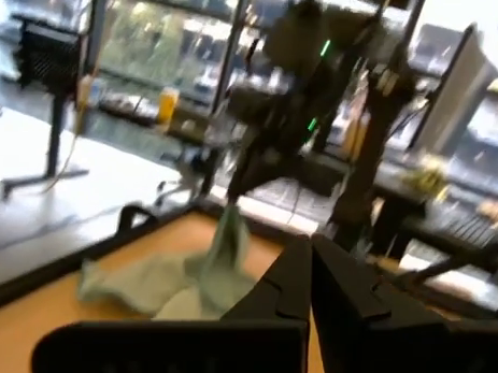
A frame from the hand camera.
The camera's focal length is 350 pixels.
The end effector reaches the teal towel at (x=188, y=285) with its fingertips after moving 13.7cm left, 24.2cm down and 34.0cm forward.
